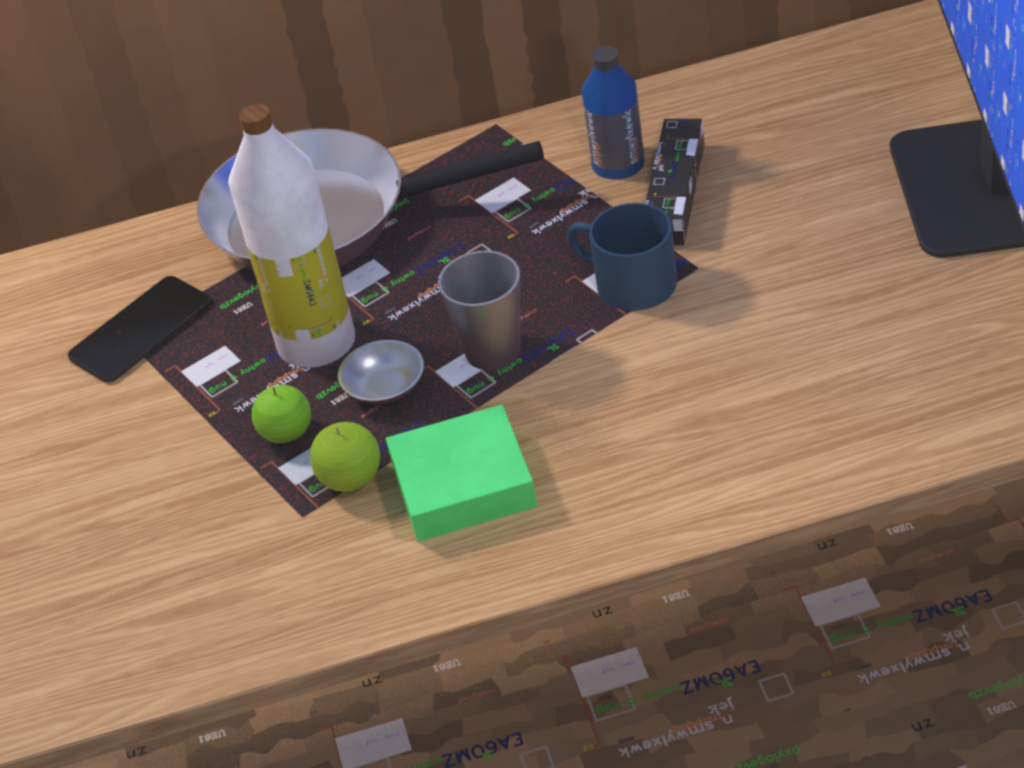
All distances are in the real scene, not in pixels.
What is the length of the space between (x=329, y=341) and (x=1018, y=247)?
74.8 centimetres

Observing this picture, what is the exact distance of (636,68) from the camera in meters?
2.835

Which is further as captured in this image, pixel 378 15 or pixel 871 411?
pixel 378 15

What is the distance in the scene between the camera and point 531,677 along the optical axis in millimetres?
2792

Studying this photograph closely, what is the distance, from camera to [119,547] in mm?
2108

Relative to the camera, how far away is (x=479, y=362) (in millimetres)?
2213

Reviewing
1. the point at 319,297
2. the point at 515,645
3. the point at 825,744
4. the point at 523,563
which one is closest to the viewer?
the point at 523,563

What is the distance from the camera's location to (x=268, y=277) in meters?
2.178

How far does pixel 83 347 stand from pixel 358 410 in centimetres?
34.4

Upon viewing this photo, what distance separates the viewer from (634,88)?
2359 mm

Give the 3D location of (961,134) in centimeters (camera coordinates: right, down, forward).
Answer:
(51.3, -28.5, 238.1)

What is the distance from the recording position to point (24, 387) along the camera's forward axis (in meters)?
2.301

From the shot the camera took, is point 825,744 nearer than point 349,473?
No

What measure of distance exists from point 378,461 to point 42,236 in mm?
860

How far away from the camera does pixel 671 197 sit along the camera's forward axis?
232.3cm

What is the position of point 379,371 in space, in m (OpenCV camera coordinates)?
(-0.142, -0.013, 2.236)

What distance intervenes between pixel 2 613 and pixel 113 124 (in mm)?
827
